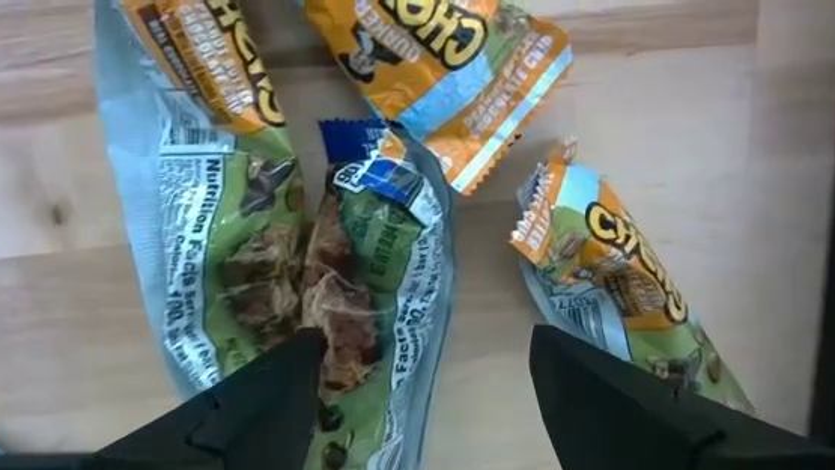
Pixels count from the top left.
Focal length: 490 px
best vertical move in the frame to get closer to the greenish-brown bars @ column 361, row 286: up
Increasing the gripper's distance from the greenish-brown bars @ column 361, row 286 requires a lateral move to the right.
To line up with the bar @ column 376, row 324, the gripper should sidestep left.
